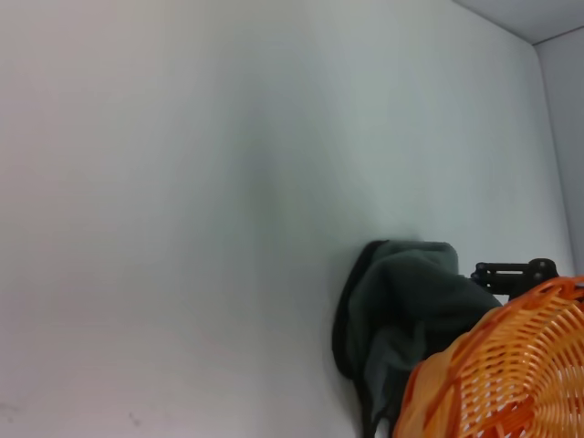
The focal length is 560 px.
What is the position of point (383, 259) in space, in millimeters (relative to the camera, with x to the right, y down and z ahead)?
(70, 26, 427)

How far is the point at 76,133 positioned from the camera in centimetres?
28.0

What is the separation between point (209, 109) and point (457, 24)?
394mm

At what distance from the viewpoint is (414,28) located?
0.55 m

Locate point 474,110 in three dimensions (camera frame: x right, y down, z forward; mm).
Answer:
(198, -124, 608)

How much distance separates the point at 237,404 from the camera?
325 millimetres

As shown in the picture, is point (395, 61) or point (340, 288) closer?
point (340, 288)

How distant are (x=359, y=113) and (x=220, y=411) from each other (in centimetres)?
25.7

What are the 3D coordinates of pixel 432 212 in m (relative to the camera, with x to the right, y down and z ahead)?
(0.129, -0.012, 0.510)

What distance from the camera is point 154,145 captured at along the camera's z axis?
12.14 inches

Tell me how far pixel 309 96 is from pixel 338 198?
0.255ft

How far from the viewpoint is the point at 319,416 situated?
36.6 cm

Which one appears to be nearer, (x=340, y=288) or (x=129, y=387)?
(x=129, y=387)

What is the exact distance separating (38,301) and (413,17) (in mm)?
443

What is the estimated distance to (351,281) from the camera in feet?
1.34

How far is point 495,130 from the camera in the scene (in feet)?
2.08

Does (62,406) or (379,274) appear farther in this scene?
(379,274)

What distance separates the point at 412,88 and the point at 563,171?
1.211 feet

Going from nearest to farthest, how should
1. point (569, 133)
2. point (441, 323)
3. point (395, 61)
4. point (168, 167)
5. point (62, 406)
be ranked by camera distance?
1. point (62, 406)
2. point (168, 167)
3. point (441, 323)
4. point (395, 61)
5. point (569, 133)

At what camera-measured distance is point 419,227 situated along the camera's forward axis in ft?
1.60

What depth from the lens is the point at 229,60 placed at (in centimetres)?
35.6

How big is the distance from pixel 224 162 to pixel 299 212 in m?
0.07

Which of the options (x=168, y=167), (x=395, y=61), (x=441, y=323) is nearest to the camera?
(x=168, y=167)
